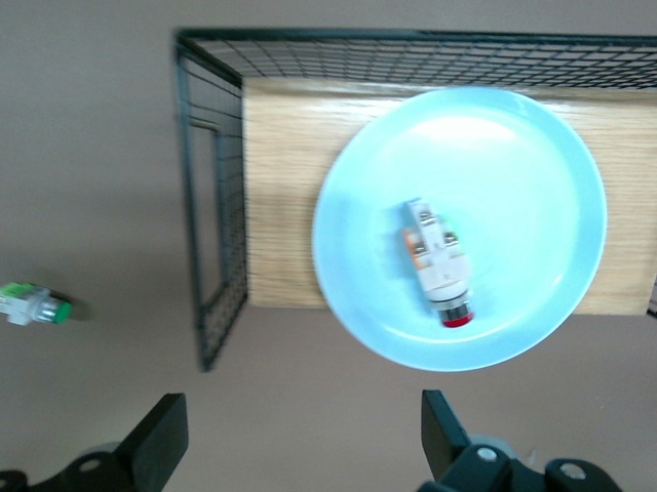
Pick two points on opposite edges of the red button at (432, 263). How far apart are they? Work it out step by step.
Real span ≈ 2.9 cm
Edges: (416, 270), (463, 253)
Apparent span = √((463 − 416)² + (270 − 253)²) = 50 px
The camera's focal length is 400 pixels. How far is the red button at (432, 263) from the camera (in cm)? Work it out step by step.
Distance = focal length × real span ÷ apparent span = 400 × 2.9 ÷ 50 = 23.2 cm
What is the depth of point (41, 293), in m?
0.44
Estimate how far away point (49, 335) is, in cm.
46.8
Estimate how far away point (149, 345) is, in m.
0.47
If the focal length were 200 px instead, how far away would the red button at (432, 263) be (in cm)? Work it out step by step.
Distance = focal length × real span ÷ apparent span = 200 × 2.9 ÷ 50 = 11.6 cm
